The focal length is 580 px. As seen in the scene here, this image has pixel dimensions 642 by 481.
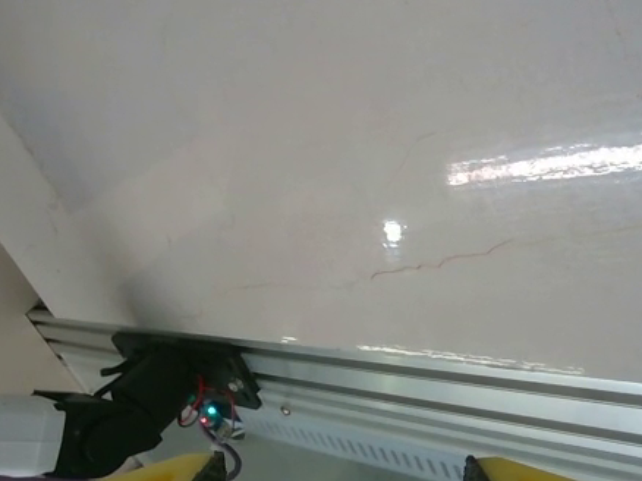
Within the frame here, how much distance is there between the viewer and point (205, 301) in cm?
47.6

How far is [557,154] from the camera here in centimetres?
23.9

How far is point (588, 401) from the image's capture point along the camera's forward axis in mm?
303

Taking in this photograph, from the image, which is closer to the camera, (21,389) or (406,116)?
(406,116)

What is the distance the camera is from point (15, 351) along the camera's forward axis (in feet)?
2.451

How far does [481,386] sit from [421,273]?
8.6 cm

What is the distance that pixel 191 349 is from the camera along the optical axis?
1.719 feet

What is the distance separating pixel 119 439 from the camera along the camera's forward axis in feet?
1.555

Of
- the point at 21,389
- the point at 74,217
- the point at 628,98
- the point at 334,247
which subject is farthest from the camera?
the point at 21,389

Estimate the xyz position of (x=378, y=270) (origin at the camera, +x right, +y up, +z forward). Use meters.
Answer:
(0.034, -0.018, 0.339)

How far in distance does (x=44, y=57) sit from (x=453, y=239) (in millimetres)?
311

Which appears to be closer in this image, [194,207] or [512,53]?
[512,53]

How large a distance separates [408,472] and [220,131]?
0.984ft

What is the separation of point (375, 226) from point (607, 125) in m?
0.133

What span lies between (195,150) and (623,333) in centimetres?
26.8

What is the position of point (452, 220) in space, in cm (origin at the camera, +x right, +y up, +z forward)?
(6.6, 1.0, 28.9)

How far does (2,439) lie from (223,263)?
8.09 inches

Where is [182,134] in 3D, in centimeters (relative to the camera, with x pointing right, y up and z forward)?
(-8.7, 6.7, 37.2)

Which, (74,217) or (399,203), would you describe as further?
(74,217)

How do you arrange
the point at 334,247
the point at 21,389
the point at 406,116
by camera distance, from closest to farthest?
the point at 406,116 < the point at 334,247 < the point at 21,389

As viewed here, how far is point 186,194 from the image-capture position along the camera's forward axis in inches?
15.98

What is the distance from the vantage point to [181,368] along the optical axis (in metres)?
0.535

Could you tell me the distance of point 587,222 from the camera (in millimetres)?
248
